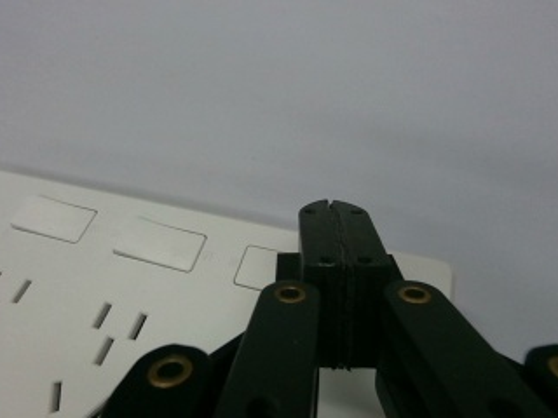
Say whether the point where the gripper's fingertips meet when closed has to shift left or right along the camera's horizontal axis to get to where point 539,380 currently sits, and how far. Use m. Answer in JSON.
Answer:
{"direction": "right", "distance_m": 0.024}

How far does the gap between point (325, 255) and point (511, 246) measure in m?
0.091

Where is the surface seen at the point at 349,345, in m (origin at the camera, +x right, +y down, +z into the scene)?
(0.015, 0.029, 0.079)

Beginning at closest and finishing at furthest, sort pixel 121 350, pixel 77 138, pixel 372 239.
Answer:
pixel 372 239
pixel 121 350
pixel 77 138

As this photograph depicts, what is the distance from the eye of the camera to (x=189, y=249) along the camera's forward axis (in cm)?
12.4

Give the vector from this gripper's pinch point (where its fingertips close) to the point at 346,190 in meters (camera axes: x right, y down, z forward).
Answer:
(0.014, -0.016, 0.046)

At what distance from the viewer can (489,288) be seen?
127mm

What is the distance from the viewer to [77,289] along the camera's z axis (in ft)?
0.399

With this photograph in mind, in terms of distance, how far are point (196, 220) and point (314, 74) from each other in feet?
0.372

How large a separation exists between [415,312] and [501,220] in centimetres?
9.8

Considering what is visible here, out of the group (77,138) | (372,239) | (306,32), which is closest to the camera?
(372,239)

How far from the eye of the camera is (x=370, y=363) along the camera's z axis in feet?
0.258

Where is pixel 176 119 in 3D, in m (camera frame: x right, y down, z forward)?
(-0.052, -0.046, 0.195)

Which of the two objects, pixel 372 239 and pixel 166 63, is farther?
pixel 166 63

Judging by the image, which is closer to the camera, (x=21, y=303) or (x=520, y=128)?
(x=21, y=303)

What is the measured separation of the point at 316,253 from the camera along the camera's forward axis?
0.083 m

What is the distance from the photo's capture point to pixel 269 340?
0.060 metres

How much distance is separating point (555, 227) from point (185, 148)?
15.9 centimetres

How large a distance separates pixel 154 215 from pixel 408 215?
0.314 feet

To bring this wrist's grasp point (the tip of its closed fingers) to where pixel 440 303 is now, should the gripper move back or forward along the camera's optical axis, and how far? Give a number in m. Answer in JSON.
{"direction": "back", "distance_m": 0.044}

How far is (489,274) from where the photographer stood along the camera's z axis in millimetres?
130

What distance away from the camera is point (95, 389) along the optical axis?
10.5cm

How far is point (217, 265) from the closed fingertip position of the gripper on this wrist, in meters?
0.036

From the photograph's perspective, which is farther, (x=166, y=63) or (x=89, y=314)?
(x=166, y=63)

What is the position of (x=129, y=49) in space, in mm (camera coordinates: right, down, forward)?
(-91, -98, 236)

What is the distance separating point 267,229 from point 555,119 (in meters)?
0.141

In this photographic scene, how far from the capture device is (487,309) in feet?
0.407
